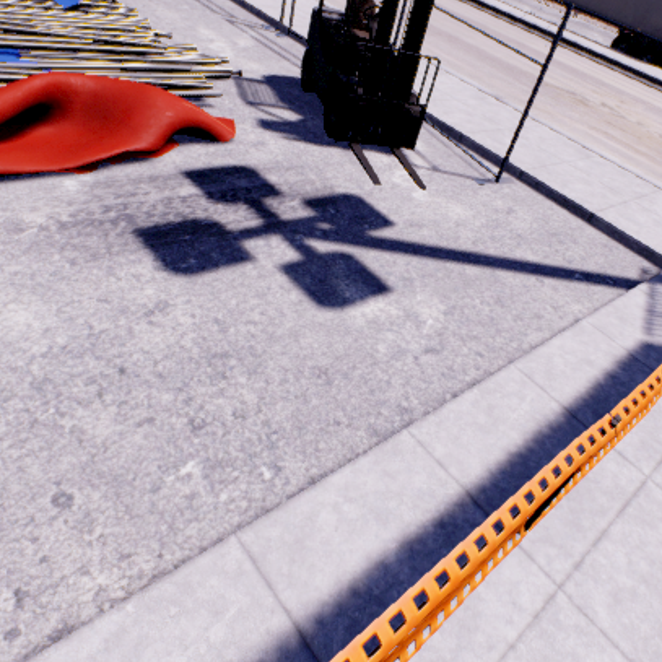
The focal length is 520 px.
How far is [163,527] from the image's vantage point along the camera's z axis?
2.83m

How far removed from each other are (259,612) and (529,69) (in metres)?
16.2

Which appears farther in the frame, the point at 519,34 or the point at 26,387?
the point at 519,34

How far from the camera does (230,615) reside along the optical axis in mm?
2430

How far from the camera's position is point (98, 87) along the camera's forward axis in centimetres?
559

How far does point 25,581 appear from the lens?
2.55 metres

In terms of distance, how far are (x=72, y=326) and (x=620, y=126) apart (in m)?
13.0

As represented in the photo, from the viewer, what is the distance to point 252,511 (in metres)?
2.97

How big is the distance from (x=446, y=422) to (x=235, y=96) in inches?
237

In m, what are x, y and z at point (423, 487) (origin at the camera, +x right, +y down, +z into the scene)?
(0.57, 0.93, 3.09)

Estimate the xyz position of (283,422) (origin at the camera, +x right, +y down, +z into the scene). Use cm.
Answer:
(-29, 59, 346)

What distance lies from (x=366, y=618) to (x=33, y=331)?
9.09 ft

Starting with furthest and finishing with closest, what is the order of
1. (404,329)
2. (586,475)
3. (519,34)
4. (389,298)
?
(519,34)
(389,298)
(404,329)
(586,475)

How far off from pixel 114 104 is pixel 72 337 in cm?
308

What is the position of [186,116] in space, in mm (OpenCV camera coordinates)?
(-1525, -2324, 5784)

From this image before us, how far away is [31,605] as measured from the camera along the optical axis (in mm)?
2483

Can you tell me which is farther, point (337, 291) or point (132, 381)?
point (337, 291)

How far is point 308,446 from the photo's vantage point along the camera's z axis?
3.35 meters

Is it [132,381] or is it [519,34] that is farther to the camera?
[519,34]

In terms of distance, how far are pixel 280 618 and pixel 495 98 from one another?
10.3 m

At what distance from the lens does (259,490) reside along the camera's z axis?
10.1 feet

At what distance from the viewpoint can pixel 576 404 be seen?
3.87 meters

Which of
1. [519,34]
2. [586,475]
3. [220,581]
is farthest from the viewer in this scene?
[519,34]
